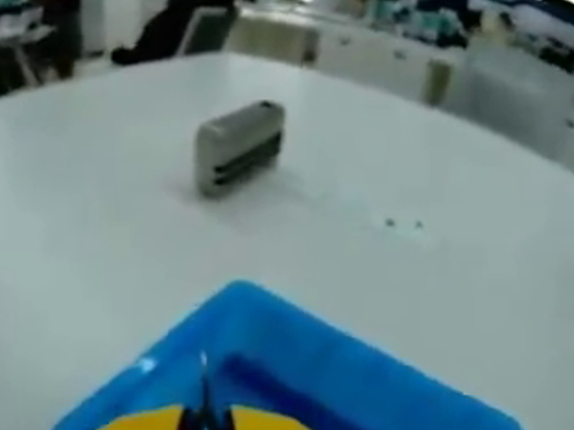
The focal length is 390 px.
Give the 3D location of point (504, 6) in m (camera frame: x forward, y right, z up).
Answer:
(3.684, 2.768, 2.416)

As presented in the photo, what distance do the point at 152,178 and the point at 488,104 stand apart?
1.254m

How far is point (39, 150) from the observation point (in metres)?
0.399

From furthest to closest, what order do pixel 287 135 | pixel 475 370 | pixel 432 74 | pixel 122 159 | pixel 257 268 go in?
pixel 432 74 > pixel 287 135 > pixel 122 159 > pixel 257 268 > pixel 475 370

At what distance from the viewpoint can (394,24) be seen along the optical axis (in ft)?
13.562

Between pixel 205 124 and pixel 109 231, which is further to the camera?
pixel 205 124

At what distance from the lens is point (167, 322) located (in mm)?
229

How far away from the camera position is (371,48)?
2.318m

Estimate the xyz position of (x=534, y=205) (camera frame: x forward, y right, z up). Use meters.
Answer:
(0.485, 0.364, 0.013)

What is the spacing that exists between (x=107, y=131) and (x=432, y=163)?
17.80 inches

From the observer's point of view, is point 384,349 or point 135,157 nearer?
point 384,349

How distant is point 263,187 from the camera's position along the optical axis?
15.56 inches

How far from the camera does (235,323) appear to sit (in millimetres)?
194

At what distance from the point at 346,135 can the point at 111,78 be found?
48.3cm

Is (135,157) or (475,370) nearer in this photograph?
(475,370)

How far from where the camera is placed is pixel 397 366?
165 millimetres

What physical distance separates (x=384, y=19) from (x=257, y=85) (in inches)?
162.17

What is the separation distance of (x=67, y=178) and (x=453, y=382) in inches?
15.32

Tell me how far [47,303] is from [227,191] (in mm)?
205

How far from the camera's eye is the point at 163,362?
0.160 m

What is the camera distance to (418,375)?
0.530 ft

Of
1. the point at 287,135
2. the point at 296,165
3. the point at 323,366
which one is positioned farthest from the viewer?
the point at 287,135

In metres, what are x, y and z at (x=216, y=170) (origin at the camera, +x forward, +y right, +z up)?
(0.344, -0.062, 0.040)
